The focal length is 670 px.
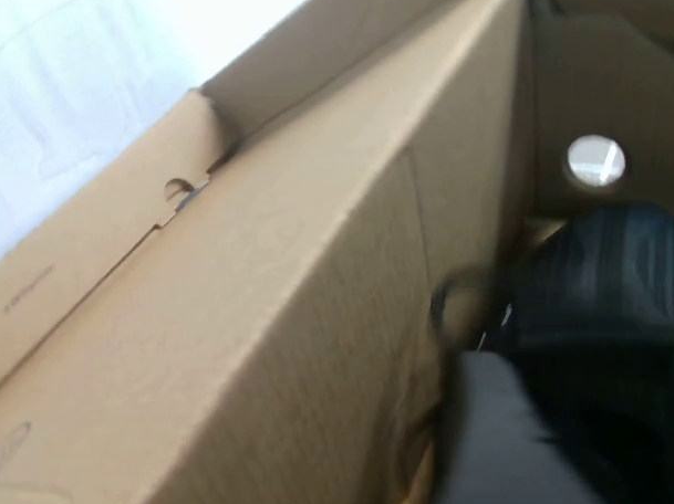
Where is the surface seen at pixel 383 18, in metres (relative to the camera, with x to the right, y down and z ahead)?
(0.023, -0.116, 0.336)

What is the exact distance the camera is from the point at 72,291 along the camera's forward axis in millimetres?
342

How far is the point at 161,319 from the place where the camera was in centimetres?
20.0

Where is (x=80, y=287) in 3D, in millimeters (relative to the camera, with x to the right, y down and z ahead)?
(-132, 19, 345)

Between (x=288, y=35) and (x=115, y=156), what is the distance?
4.63 inches

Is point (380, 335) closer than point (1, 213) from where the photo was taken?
Yes

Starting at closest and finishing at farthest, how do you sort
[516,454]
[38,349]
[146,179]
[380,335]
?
[516,454] < [380,335] < [38,349] < [146,179]

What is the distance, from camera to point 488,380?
0.315ft

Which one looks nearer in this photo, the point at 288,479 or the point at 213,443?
the point at 213,443

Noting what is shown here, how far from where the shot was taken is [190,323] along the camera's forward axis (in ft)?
0.578

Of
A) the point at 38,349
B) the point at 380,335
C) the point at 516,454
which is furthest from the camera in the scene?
the point at 38,349

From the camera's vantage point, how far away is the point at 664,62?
276mm

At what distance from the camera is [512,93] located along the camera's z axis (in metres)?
0.289

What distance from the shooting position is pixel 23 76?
326mm

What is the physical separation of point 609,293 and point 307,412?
4.69 inches

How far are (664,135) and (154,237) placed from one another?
25.8 centimetres

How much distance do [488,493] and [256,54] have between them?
1.182 feet

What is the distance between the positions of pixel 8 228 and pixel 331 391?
0.228 meters

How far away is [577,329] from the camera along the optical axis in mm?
220

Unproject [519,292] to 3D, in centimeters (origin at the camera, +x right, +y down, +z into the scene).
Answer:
(6.9, 1.5, 25.6)

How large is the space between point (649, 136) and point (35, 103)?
0.943 ft

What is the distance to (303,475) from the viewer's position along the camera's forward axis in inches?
6.52

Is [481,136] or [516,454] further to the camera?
[481,136]
